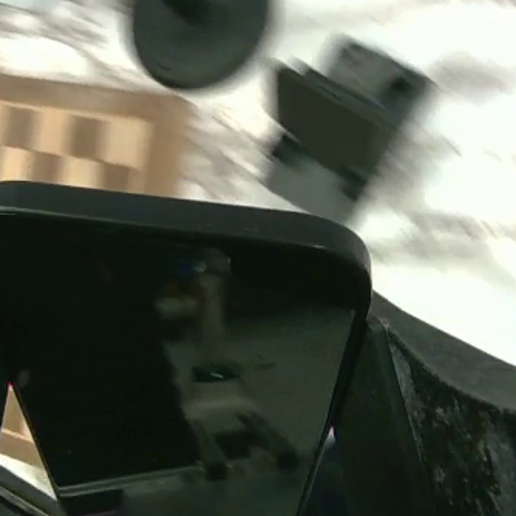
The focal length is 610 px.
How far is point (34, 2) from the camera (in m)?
0.49
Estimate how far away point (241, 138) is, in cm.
43.5
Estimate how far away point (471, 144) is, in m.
0.38
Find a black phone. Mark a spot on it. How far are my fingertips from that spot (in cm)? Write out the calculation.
Where the fingertips would meet: at (169, 276), depth: about 14.9 cm
Black phone: at (181, 336), depth: about 11.1 cm
Ahead = object depth - fingertip depth = 11.1 - 14.9 = -3.8 cm
Right of the fingertips: about 0.4 cm
Down from the fingertips: about 0.6 cm
Distance = sqrt(ahead^2 + right^2 + down^2) = sqrt((-3.8)^2 + 0.4^2 + 0.6^2) = 3.9 cm
